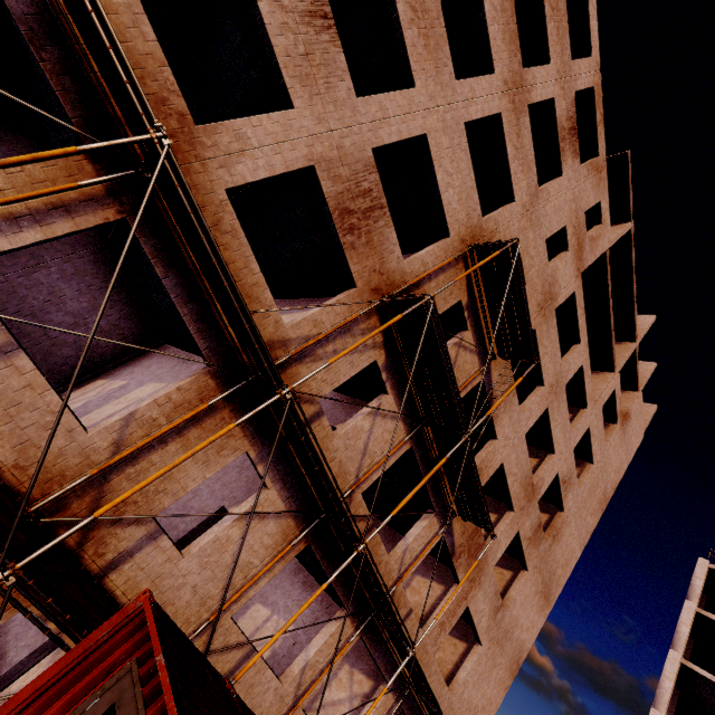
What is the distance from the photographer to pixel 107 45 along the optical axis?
420cm

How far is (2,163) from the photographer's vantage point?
3771 mm

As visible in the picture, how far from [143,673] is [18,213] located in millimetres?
6184

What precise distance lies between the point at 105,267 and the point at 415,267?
1050 cm

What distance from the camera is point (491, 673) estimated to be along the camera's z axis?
15703 mm

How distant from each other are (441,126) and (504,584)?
766 inches

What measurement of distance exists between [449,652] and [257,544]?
1304 cm

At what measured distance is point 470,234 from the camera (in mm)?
11586

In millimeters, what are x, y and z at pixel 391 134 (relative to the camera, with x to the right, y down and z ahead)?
(873, -5708, 9156)

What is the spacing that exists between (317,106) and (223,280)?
515 cm

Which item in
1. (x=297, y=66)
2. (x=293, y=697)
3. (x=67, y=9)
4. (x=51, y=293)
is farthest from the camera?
(x=51, y=293)

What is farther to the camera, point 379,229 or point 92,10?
point 379,229

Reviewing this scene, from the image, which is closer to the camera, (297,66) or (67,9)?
(67,9)

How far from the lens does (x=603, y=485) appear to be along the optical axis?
885 inches

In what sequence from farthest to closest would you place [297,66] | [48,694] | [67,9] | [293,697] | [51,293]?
[51,293]
[293,697]
[297,66]
[67,9]
[48,694]

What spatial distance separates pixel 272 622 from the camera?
49.8 feet

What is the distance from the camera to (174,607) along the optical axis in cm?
707

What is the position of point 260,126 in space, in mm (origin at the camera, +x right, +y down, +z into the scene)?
(-1923, -4590, 7113)

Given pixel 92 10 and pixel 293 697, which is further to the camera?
pixel 293 697

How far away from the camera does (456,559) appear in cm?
1306

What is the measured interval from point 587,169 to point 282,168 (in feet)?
51.3

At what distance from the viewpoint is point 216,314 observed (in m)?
6.96

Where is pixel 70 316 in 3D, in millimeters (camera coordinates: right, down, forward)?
(-9487, -1350, 11836)
